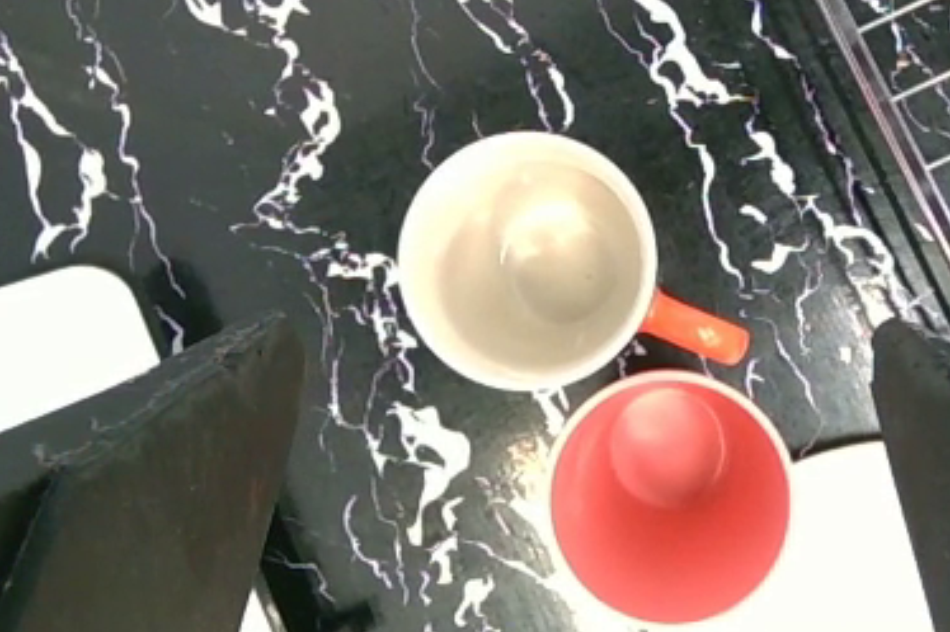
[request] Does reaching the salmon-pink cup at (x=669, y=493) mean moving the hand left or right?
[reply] Right
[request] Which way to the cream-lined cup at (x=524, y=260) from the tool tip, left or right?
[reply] Left
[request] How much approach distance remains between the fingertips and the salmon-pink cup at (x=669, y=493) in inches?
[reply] About 3.5in
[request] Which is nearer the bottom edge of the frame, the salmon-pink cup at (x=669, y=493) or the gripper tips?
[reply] The salmon-pink cup at (x=669, y=493)
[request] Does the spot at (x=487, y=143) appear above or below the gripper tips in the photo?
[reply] Above
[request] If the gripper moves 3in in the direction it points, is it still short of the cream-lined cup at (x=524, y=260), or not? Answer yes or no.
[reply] Yes
